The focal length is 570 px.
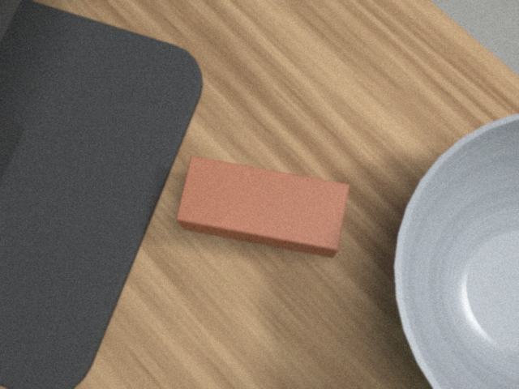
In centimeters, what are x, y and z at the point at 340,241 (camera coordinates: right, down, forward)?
(4.7, 2.7, 33.2)

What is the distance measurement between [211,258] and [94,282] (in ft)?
0.218

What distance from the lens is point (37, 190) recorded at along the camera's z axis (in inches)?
13.14

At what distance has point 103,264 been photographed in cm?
32.2

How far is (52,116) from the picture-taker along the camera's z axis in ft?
1.132

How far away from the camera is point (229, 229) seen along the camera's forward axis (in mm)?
305

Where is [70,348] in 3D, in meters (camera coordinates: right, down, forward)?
(-0.102, 0.084, 0.311)

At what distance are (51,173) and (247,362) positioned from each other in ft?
0.517

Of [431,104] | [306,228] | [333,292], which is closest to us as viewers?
[306,228]

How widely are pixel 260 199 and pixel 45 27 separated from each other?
180mm

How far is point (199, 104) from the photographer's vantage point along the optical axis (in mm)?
355

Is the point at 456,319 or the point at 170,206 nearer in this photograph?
the point at 456,319

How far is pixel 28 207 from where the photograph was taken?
0.331m

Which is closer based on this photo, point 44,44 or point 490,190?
point 490,190

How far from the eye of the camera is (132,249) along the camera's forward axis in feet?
1.064

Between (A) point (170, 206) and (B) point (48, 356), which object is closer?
(B) point (48, 356)

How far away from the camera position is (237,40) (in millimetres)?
366

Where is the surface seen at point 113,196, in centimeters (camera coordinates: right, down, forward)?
(-8.5, 0.1, 33.2)

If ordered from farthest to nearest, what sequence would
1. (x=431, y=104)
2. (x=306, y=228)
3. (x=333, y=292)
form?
1. (x=431, y=104)
2. (x=333, y=292)
3. (x=306, y=228)

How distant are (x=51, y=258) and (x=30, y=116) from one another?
0.089m

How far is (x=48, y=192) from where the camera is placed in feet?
1.093

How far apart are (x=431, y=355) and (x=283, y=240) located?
94 millimetres

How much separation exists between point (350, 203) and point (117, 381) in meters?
0.166
